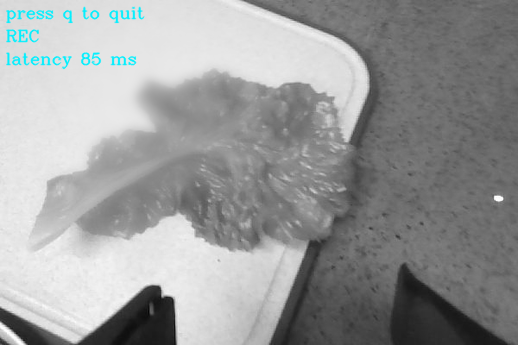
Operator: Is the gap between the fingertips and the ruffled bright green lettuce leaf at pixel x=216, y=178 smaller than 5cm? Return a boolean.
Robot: False
